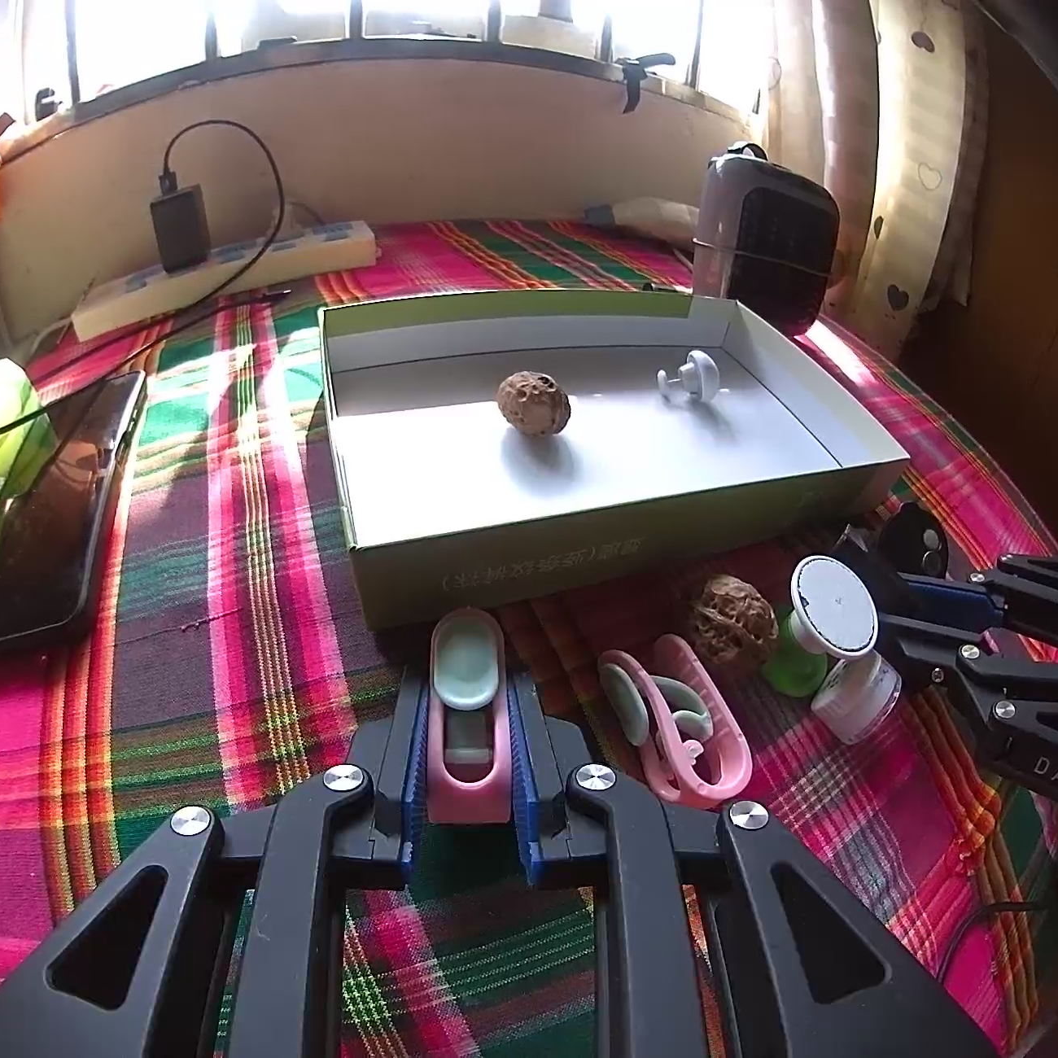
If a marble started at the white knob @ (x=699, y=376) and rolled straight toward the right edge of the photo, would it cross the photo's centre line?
no
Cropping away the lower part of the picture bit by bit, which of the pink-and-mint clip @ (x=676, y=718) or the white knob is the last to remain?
the white knob
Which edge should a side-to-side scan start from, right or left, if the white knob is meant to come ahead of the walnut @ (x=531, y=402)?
right
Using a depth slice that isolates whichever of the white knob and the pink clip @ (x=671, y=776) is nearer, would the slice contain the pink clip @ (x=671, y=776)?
yes
